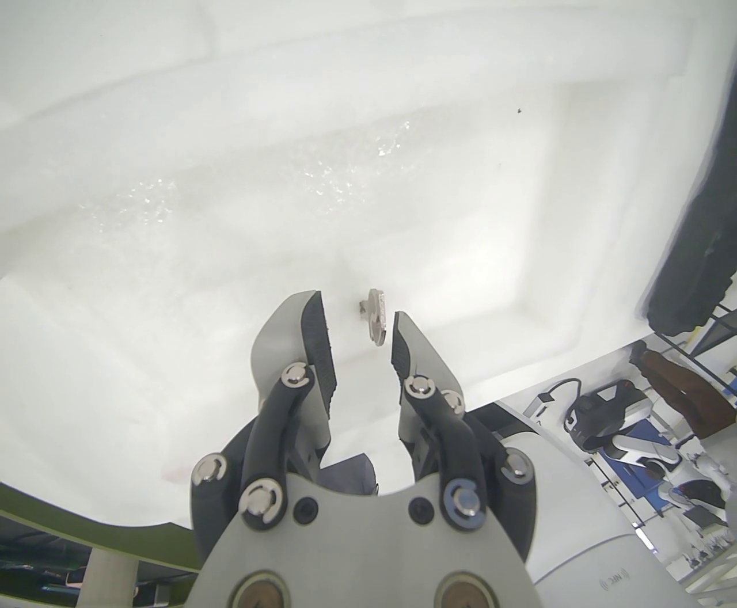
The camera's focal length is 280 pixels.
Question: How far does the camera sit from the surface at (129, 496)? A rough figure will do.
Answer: About 9in

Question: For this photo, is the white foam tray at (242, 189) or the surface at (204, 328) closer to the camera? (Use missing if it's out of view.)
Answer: The white foam tray at (242, 189)

